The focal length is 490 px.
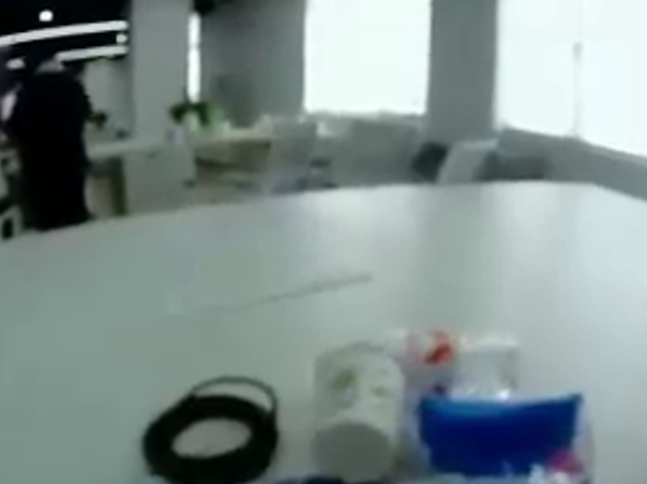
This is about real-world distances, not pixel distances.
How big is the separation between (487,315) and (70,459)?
487 millimetres

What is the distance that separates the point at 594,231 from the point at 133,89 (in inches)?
210.83

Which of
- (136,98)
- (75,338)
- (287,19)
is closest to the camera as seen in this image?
(75,338)

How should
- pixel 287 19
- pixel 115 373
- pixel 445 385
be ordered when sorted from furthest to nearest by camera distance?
1. pixel 287 19
2. pixel 115 373
3. pixel 445 385

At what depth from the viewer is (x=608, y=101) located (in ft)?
7.461

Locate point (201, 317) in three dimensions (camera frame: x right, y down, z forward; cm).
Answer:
(-14.4, 8.6, 56.6)

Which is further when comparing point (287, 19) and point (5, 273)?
point (287, 19)

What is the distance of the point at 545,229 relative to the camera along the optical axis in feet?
3.490

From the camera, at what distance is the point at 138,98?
5.314 m

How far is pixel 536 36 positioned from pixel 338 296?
2.696 m

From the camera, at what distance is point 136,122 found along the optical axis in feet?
17.609

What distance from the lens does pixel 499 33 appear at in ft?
9.191

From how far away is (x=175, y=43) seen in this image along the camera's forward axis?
17.693ft

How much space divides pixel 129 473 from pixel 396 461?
0.193m

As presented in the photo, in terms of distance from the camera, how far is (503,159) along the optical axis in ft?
8.882

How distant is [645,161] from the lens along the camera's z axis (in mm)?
2114

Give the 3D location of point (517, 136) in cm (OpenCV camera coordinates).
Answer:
(116.1, -68.3, 280.7)

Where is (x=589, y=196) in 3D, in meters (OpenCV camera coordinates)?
(0.987, -0.211, 1.662)

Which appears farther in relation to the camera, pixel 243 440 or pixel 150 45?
pixel 150 45

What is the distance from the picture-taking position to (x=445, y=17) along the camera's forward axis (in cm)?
314.4

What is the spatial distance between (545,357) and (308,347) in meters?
0.256

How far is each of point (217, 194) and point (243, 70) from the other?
3181 mm

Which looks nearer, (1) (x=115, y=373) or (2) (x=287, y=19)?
(1) (x=115, y=373)
